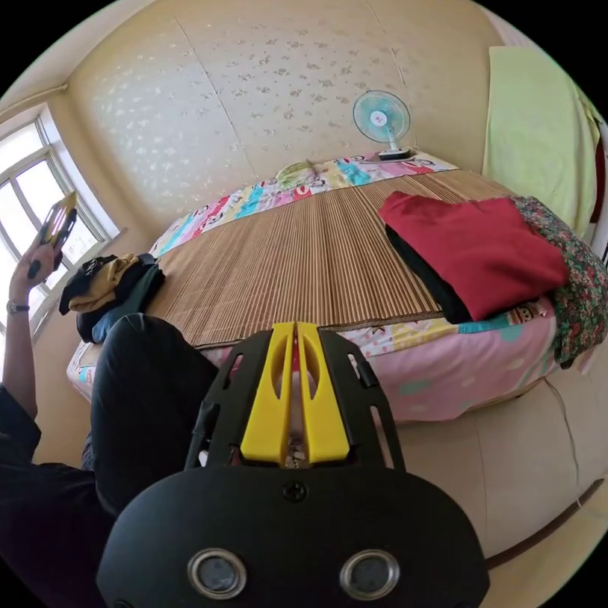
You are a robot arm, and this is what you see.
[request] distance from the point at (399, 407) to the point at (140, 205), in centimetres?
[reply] Roughly 317.8cm
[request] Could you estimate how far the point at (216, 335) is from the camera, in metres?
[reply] Roughly 0.622m
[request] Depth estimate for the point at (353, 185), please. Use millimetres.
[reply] Roughly 1276mm
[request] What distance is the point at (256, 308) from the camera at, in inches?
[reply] Roughly 25.7in
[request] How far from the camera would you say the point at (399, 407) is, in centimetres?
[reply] Roughly 46.1cm
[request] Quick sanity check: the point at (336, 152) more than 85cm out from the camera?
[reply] Yes
